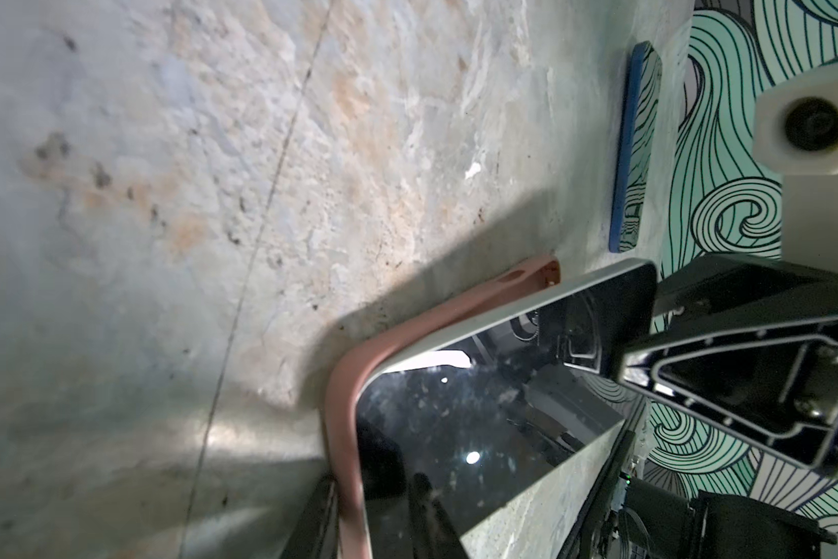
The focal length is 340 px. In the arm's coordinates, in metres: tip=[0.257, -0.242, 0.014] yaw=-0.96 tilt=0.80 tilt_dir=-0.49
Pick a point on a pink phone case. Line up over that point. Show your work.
Pink phone case: pixel (533, 275)
Spot straight below the gripper: (369, 492)
Offset right in the image ≈ 0.098 m
Offset up in the image ≈ 0.050 m
Image right, in the arm's axes = (cos(yaw), sin(yaw)) = (cos(-0.96), sin(-0.96)) = (0.574, -0.819)
Image up, in the arm's axes = (-sin(yaw), cos(yaw)) = (0.819, 0.574)
Move = offset right × image right + offset up × image up = 0.098 × (0.574, -0.819) + 0.050 × (0.819, 0.574) = (0.097, -0.052) m
New position = tip + move = (0.257, -0.242) + (0.097, -0.052) = (0.354, -0.294) m
Length of the move = √(0.097² + (-0.052)²) = 0.110 m
Lined up already (within 0.02 m)? 0.110 ≥ 0.02, so no
